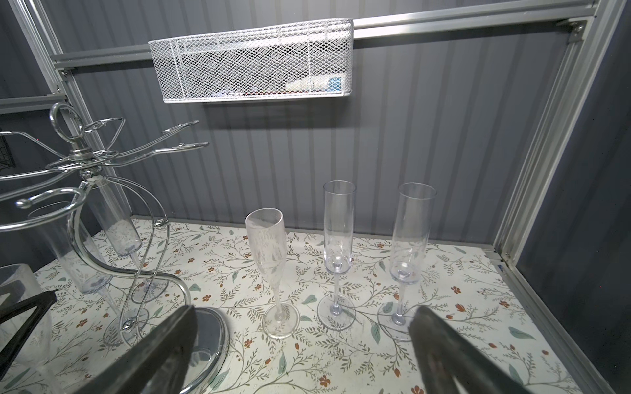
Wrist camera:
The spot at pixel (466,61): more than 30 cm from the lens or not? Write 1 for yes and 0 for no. 1
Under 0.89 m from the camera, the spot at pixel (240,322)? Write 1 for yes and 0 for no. 1
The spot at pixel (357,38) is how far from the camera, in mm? 434 mm
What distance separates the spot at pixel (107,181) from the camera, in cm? 23.9 cm
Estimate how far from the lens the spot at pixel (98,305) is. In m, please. 0.469 m
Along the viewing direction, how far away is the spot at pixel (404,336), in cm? 36.9 cm
